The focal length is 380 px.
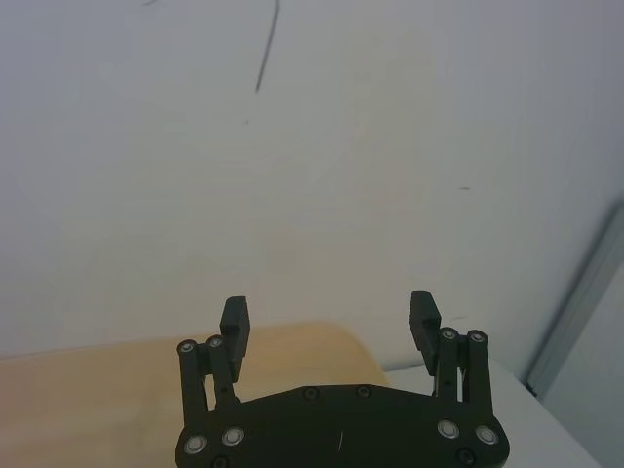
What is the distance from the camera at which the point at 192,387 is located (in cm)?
12.9

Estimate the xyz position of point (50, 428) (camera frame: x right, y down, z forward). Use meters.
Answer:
(-0.229, 0.169, 0.330)

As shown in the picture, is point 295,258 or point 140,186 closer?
point 140,186

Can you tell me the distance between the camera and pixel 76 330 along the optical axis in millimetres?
315

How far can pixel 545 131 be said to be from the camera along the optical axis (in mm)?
354

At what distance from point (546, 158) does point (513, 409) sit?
0.29m

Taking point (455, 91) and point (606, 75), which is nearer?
point (455, 91)

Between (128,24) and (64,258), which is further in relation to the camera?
(64,258)

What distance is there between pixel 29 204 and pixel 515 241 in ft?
1.46

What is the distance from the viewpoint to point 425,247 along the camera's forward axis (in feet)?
1.25

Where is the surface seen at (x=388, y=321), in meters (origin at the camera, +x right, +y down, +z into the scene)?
(0.083, 0.097, 0.427)

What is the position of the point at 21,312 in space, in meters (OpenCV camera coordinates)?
(-0.228, 0.061, 0.296)

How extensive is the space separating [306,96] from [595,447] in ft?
1.90

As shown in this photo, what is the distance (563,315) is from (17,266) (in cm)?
61.8

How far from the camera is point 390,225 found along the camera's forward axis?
13.96 inches

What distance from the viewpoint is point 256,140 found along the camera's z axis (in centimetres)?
28.1

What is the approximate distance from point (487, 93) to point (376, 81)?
10.1cm

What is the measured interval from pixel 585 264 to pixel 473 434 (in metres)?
0.49

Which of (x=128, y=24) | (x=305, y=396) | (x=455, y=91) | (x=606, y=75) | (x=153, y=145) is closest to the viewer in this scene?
(x=305, y=396)

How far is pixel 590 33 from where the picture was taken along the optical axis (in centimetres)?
31.6

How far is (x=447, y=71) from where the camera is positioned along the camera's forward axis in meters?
0.29

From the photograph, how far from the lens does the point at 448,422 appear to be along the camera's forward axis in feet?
0.34

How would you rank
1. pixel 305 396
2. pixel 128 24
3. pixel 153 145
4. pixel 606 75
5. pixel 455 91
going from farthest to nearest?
pixel 606 75, pixel 455 91, pixel 153 145, pixel 128 24, pixel 305 396
